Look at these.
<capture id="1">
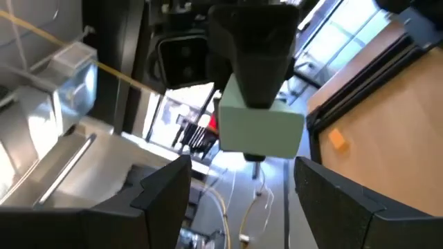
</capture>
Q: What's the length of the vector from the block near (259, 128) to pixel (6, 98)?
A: 7 feet.
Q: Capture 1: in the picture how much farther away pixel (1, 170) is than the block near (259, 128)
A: 6 feet.
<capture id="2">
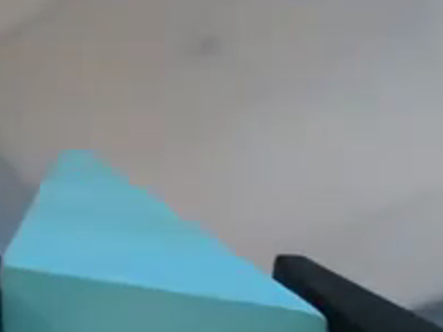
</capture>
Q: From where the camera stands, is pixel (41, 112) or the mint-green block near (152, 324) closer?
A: The mint-green block near (152, 324).
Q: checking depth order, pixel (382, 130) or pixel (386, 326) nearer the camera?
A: Pixel (386, 326).
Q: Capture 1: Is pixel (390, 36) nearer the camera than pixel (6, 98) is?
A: Yes.
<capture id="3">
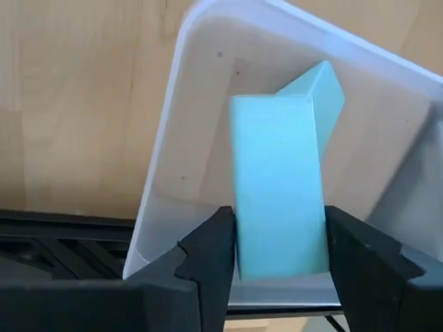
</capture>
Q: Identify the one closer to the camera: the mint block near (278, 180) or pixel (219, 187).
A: The mint block near (278, 180).
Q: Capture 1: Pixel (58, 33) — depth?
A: 7 feet.
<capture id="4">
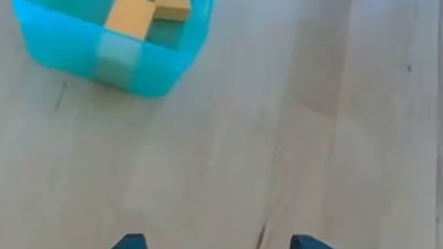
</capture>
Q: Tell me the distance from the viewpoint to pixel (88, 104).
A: 1 foot.
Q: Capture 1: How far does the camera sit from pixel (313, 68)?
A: 7 feet.
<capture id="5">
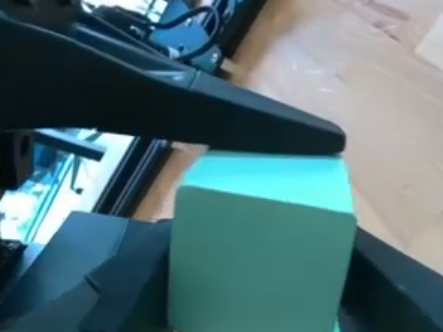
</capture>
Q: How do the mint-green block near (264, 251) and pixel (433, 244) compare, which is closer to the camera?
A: The mint-green block near (264, 251).
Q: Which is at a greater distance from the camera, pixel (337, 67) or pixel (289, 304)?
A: Pixel (337, 67).
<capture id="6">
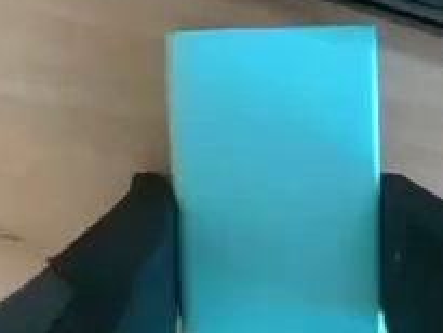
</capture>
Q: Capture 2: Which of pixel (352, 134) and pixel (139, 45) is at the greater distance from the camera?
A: Pixel (352, 134).
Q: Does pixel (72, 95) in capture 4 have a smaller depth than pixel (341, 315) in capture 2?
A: No.
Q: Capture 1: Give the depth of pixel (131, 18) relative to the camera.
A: 7 feet.
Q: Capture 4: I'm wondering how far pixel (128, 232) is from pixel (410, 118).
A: 1 foot.
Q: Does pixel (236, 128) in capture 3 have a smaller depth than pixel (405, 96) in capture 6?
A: Yes.
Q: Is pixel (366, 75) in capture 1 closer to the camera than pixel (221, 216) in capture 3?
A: No.
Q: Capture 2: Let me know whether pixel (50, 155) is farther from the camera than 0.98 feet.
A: No.
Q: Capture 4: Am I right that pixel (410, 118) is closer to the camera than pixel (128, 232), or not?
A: No.
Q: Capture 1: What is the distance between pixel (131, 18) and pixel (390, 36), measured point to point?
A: 8 feet.
